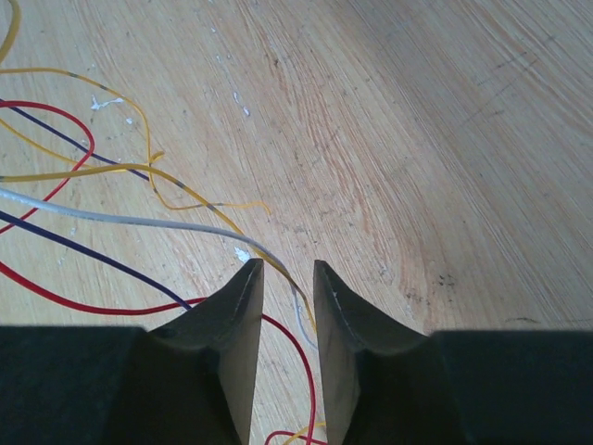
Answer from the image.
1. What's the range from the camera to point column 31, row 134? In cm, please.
34.6
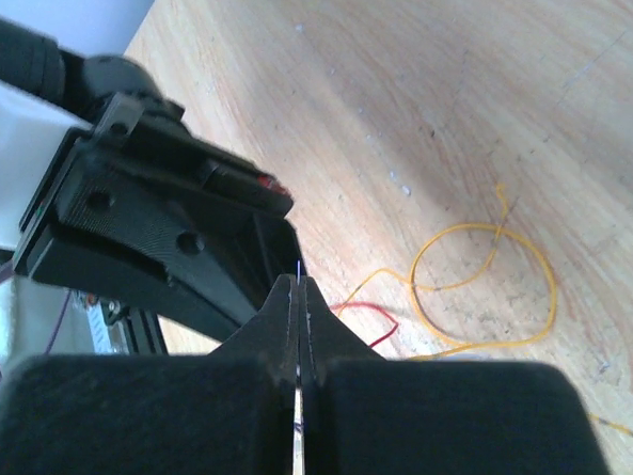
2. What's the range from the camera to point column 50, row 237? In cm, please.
14.1
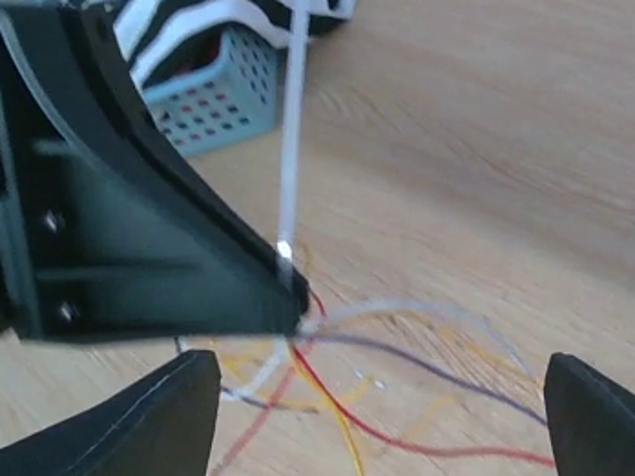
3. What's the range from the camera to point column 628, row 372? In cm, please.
34.9
